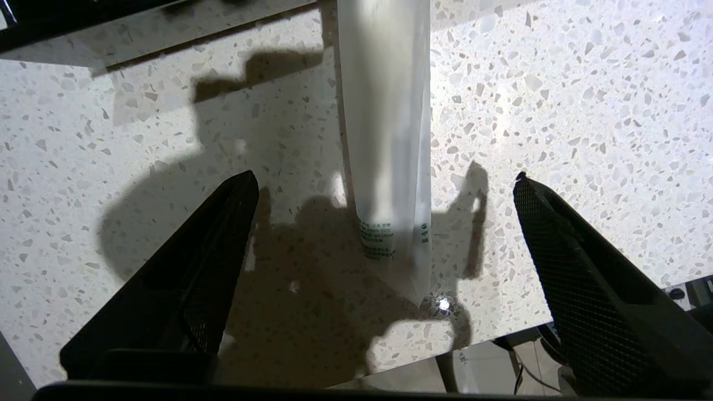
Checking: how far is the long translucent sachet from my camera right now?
about 111 mm
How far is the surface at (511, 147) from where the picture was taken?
about 155 mm
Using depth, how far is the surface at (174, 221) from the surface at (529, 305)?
about 169 mm
